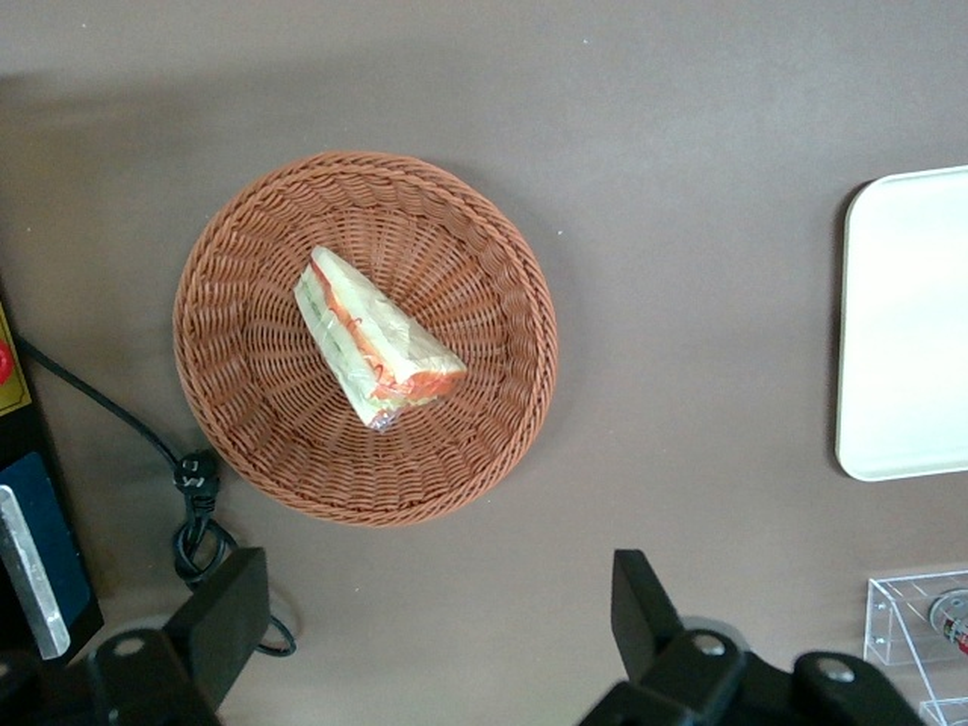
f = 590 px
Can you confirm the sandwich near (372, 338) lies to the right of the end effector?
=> no
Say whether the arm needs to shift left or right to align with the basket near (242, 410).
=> left
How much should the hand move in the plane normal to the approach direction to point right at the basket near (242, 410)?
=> 18.8 centimetres left and 3.3 centimetres down
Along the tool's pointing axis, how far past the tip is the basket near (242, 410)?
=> approx. 31.7 centimetres
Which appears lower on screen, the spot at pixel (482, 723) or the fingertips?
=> the spot at pixel (482, 723)
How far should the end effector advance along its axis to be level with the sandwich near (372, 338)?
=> approx. 23.7 centimetres
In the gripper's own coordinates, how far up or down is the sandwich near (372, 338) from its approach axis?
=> 3.6 centimetres up
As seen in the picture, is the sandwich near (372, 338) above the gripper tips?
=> yes
